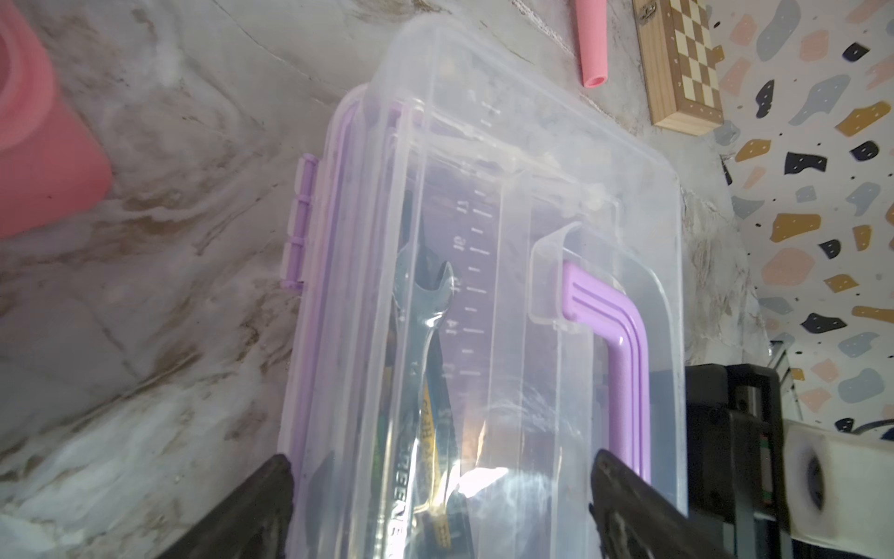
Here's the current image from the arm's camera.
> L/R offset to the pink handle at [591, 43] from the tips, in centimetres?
14.5 right
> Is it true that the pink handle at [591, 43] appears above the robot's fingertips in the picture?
yes
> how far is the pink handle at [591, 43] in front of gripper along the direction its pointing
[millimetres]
311
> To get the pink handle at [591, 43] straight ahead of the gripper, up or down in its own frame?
up
